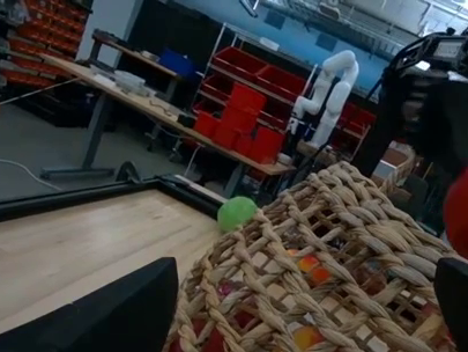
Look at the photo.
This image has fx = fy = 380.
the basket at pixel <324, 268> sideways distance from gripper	Right by 0.012 m.
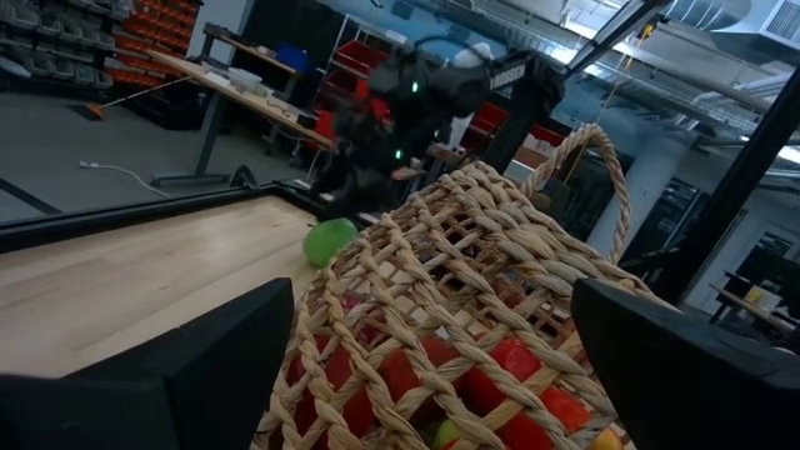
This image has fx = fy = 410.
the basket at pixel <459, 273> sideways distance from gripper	Right by 0.014 m.
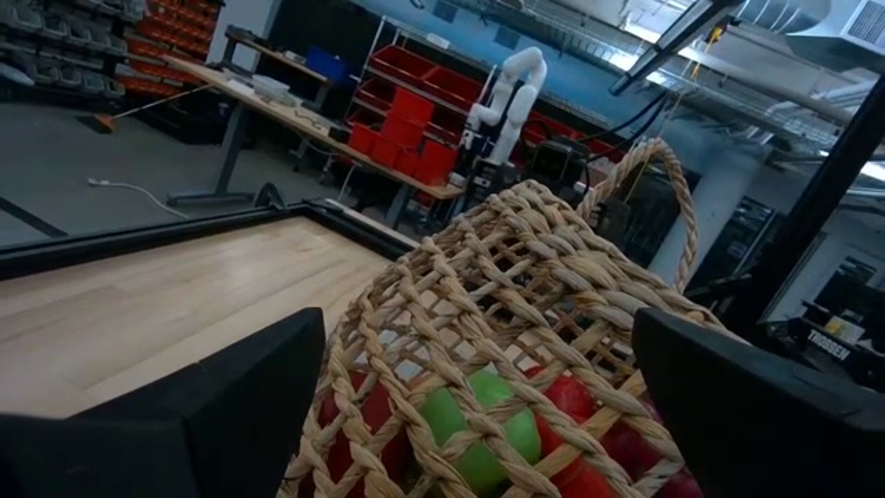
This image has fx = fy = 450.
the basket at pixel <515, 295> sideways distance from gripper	Right by 0.019 m.
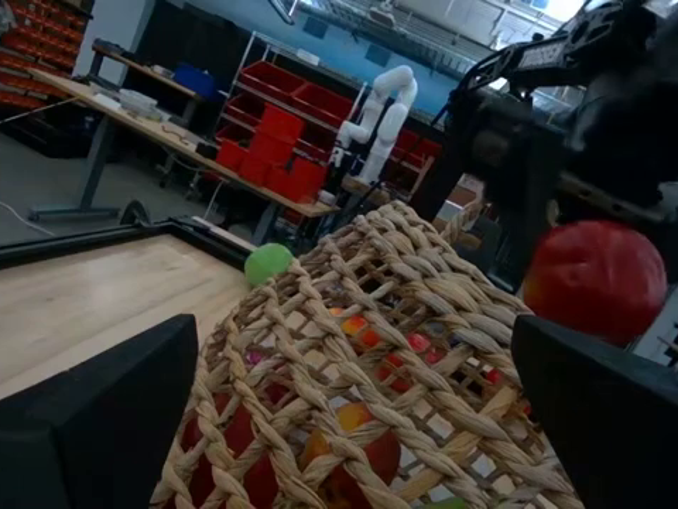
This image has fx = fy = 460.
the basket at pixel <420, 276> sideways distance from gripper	Right by 0.030 m.
